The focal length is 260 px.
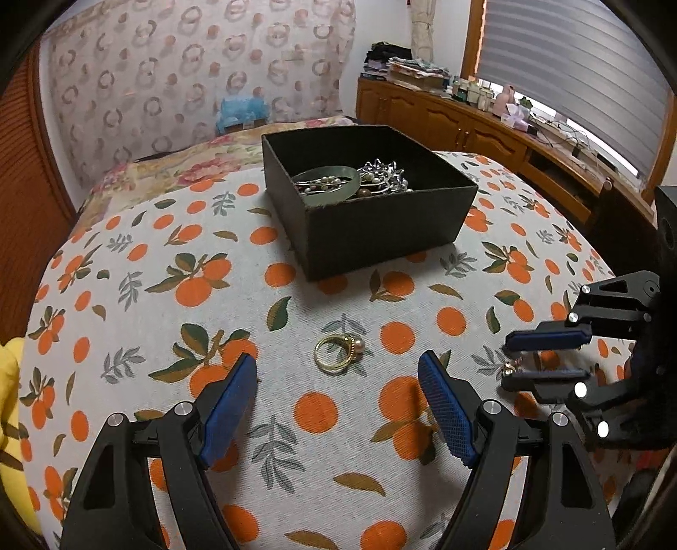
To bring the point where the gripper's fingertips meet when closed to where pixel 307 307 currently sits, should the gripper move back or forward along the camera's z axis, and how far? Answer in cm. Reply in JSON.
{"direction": "forward", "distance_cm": 2.3}

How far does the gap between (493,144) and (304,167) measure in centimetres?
133.5

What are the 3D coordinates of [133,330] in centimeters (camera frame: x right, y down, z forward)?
(-13.5, 2.8, 13.0)

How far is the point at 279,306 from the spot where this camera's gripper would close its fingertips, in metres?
0.047

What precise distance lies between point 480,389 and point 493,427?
0.243 ft

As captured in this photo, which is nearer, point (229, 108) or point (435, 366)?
point (435, 366)

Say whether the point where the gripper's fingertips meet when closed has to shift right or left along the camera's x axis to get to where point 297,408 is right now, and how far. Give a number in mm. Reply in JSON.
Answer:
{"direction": "left", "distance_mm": 20}

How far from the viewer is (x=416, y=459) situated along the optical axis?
0.102 metres

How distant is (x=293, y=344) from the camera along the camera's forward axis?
5.44 inches

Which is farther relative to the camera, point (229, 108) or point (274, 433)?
point (229, 108)

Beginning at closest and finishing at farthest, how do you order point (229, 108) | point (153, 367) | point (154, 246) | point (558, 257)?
point (153, 367) < point (154, 246) < point (558, 257) < point (229, 108)

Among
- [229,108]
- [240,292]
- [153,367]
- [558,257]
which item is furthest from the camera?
[229,108]

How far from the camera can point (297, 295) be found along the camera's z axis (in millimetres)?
158

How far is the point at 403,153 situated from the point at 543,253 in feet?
0.596

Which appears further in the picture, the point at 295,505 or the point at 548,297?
the point at 548,297

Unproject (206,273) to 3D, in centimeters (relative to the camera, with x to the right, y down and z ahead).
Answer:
(-9.1, -1.0, 16.4)

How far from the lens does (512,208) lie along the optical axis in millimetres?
259

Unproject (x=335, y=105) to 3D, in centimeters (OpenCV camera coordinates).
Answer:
(-2.6, -149.1, 175.8)

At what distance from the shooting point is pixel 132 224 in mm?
193

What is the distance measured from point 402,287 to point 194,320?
13.4 centimetres

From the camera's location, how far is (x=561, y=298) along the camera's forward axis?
17.5cm

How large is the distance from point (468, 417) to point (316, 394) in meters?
0.075

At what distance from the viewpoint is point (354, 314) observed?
6.00 inches

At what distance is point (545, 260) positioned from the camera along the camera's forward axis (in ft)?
0.673

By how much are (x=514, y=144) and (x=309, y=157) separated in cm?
128.9

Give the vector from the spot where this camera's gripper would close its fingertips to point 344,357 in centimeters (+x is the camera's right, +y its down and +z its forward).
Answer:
(0.3, 0.2, 0.5)

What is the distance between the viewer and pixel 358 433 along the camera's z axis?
0.363ft
